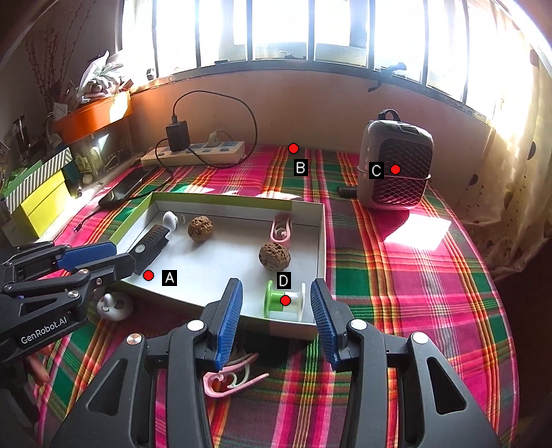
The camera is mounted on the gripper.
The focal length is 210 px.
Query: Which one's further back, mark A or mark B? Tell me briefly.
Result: The more distant is mark B.
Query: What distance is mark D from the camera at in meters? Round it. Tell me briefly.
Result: Looks like 0.16m.
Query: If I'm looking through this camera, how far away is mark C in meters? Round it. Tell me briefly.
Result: It's roughly 0.24m from the lens.
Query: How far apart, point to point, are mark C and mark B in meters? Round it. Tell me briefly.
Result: Best guess: 0.29m.
